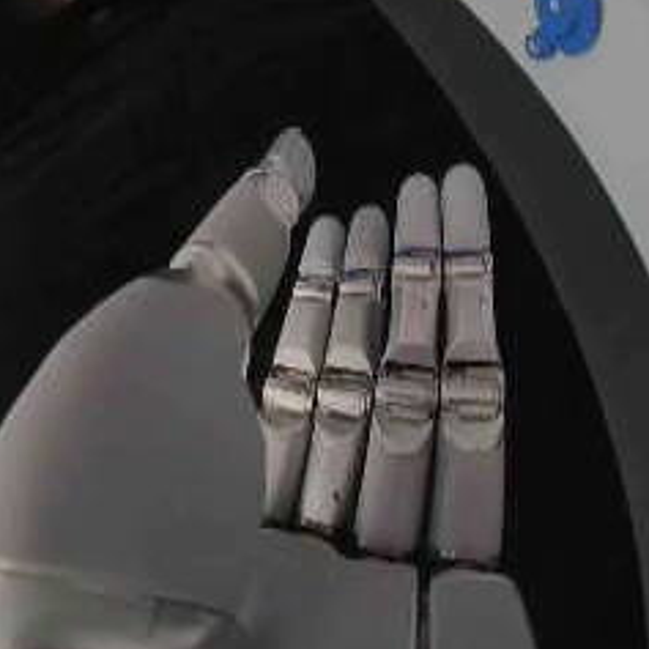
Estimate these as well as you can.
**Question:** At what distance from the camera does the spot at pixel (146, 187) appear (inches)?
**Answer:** ~32.8 inches

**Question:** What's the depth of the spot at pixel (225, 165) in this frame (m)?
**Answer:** ~0.806 meters

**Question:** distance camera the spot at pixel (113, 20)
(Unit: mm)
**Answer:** ~938 millimeters

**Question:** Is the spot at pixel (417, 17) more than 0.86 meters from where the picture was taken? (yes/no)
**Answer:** no

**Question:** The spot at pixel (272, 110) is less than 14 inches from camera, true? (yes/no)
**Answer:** no

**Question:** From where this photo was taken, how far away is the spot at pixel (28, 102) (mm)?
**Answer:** ~974 millimeters

